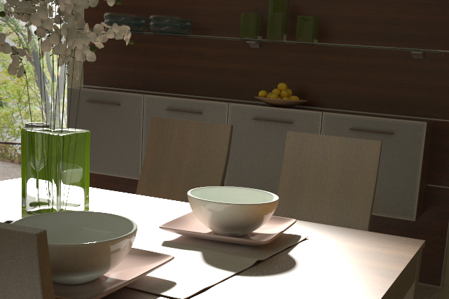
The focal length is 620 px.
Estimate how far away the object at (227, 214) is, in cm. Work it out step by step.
Endpoints: (187, 197), (277, 204)
Real span: about 23.2 cm
Span in pixels = sqrt((277 - 187)^2 + (204 - 197)^2) = 90 px
Depth = focal length * real span / span in pixels = 620 * 23.2 / 90 = 159.8 cm
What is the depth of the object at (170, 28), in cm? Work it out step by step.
Endpoints: (149, 28), (191, 28)
Real span: about 28.0 cm
Span in pixels = 191 - 149 = 42 px
Depth = focal length * real span / span in pixels = 620 * 28.0 / 42 = 413.3 cm
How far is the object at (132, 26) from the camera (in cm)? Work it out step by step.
Endpoints: (105, 23), (146, 23)
Real span: about 28.0 cm
Span in pixels = 146 - 105 = 41 px
Depth = focal length * real span / span in pixels = 620 * 28.0 / 41 = 423.4 cm
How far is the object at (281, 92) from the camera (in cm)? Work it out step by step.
Endpoints: (258, 94), (298, 97)
Real span: about 25.2 cm
Span in pixels = sqrt((298 - 258)^2 + (97 - 94)^2) = 40 px
Depth = focal length * real span / span in pixels = 620 * 25.2 / 40 = 390.6 cm
